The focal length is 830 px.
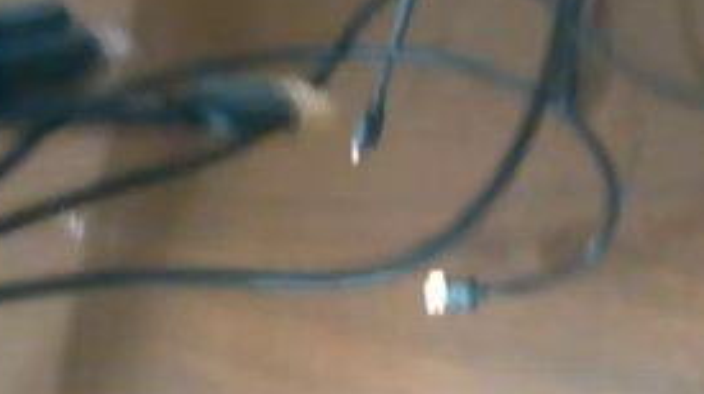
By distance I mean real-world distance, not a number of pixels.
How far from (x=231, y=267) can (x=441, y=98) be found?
26.4 centimetres

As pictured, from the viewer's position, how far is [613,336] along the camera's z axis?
0.378 metres

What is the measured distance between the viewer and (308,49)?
67.0cm

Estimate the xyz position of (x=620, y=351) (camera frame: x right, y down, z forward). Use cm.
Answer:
(12.6, 7.3, 37.3)

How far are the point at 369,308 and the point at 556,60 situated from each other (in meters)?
0.200

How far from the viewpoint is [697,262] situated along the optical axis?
13.75 inches

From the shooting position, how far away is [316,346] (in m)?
0.579

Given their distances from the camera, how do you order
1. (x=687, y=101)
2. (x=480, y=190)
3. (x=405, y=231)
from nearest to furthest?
(x=687, y=101), (x=480, y=190), (x=405, y=231)

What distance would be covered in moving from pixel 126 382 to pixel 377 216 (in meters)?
0.393

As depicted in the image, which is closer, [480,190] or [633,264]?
[633,264]

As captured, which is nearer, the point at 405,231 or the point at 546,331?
the point at 546,331

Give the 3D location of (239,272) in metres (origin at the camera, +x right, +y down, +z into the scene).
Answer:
(-0.085, 0.060, 0.674)

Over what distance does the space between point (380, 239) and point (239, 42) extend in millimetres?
305

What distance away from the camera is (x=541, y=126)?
17.50 inches

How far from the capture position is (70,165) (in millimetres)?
976

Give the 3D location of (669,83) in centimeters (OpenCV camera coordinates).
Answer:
(15.1, -5.5, 38.1)

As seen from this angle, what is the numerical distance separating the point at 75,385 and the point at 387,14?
573mm

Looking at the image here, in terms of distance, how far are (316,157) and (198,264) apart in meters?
0.185

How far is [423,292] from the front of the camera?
19.62 inches

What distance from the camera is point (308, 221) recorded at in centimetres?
62.0

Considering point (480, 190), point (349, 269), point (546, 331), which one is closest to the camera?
point (546, 331)

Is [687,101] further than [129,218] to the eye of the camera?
No

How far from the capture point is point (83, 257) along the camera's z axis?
0.980 m
